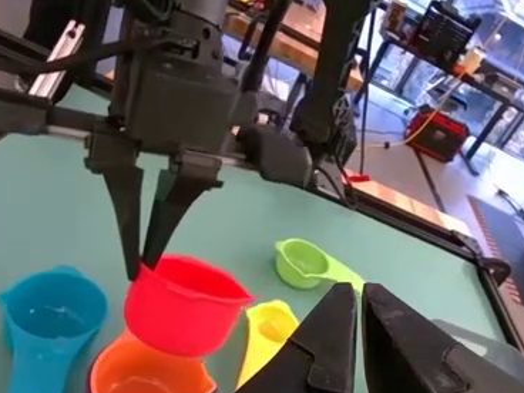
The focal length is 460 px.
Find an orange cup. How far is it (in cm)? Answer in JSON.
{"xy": [148, 375], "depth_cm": 35.3}
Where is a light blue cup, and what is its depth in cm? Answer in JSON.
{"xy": [53, 315], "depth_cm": 38.1}
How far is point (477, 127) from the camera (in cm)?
451.2
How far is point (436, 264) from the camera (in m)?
0.80
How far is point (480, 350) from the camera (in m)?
0.53
